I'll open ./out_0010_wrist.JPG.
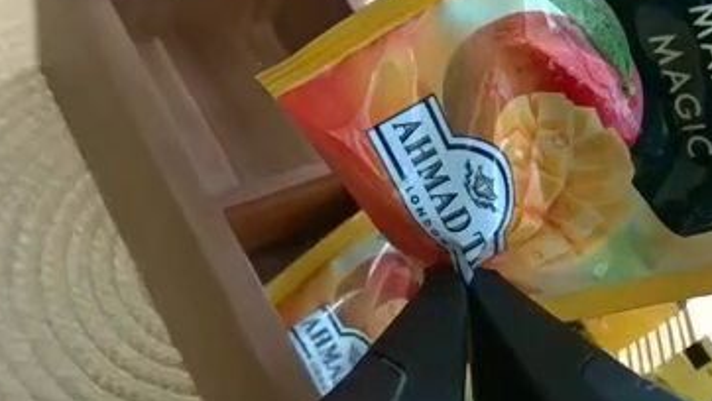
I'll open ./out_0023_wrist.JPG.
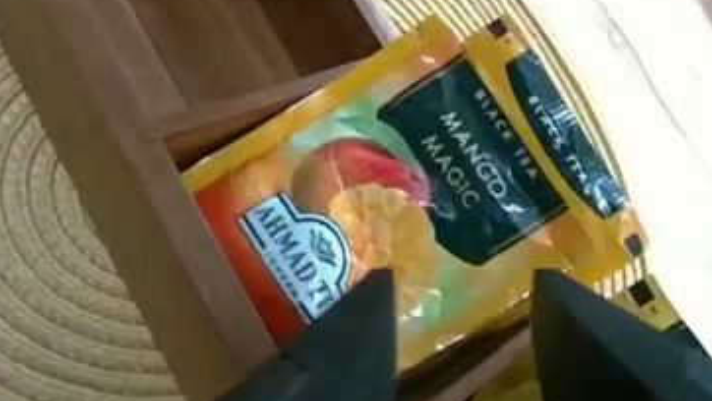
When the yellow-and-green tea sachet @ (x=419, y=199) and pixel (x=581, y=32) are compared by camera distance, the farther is pixel (x=581, y=32).
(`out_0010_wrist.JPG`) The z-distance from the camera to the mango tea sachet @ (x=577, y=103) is 0.11 metres.
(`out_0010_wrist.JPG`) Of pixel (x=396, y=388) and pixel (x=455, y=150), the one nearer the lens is pixel (x=396, y=388).
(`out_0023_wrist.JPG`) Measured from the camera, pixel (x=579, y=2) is 0.30 metres away.
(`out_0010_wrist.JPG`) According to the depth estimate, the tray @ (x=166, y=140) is 0.14 metres from the camera.
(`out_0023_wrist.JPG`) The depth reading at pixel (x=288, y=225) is 0.14 metres.
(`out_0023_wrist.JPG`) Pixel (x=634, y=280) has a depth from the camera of 0.13 metres.
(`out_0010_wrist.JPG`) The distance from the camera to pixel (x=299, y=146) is 0.20 metres.
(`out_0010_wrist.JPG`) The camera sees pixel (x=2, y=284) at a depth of 0.16 metres.
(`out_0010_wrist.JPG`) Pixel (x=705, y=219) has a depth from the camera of 0.11 metres.
